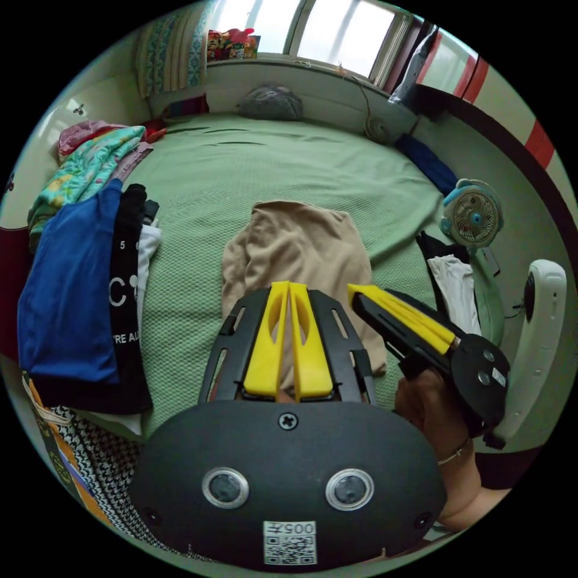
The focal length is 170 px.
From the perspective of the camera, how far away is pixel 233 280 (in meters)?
0.253

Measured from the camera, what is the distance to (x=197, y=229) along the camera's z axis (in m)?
0.289

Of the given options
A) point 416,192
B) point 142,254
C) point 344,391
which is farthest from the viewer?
point 416,192

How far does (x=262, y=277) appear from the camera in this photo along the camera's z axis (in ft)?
0.822

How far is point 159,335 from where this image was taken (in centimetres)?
21.6

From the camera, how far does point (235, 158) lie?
0.421m

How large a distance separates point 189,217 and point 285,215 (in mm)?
200

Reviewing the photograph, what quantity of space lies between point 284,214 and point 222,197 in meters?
0.169

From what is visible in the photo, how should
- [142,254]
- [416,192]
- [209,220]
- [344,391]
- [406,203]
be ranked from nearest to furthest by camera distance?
[344,391]
[142,254]
[209,220]
[406,203]
[416,192]

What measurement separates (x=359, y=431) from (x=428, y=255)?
506mm

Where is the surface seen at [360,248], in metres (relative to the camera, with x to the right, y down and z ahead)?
(0.139, -0.087, 0.316)

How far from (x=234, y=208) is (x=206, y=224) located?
0.072m

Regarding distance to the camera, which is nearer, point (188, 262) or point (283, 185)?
point (188, 262)

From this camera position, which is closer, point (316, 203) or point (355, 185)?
point (316, 203)

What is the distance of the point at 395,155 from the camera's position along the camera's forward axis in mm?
794

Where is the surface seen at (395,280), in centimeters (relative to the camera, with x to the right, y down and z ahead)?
(23.2, -2.8, 33.6)

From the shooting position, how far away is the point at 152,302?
22.6 cm

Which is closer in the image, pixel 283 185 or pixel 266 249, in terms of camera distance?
pixel 266 249

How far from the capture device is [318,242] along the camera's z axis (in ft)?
1.022

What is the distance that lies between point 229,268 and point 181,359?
0.161 m

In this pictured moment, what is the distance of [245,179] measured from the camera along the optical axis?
0.374 m

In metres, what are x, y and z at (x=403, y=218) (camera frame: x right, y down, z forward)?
(0.352, -0.232, 0.436)

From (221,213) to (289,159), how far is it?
34.1 cm
